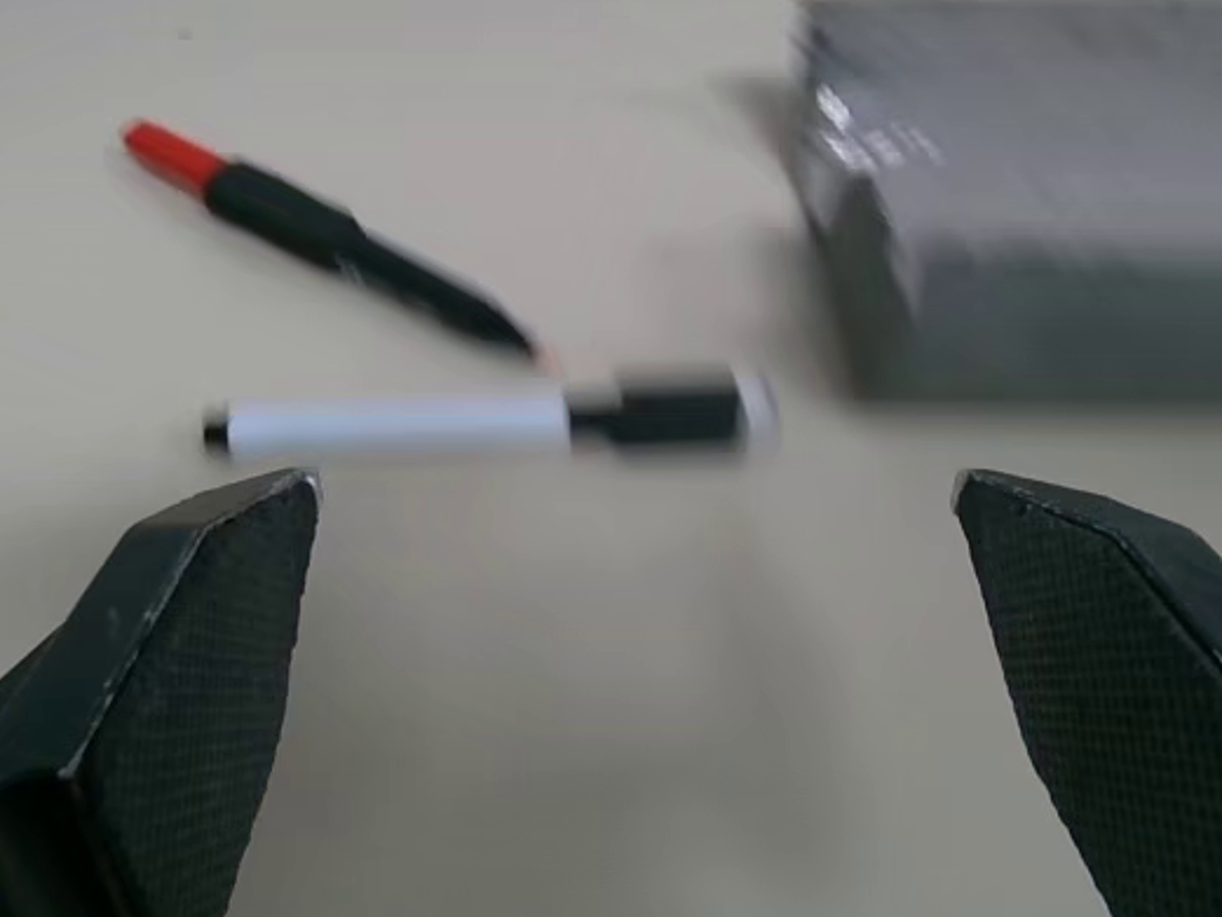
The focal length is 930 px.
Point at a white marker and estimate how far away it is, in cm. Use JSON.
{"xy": [723, 409], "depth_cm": 16.9}
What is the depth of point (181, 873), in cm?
6.5
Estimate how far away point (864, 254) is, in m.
0.179
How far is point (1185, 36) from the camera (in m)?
0.217
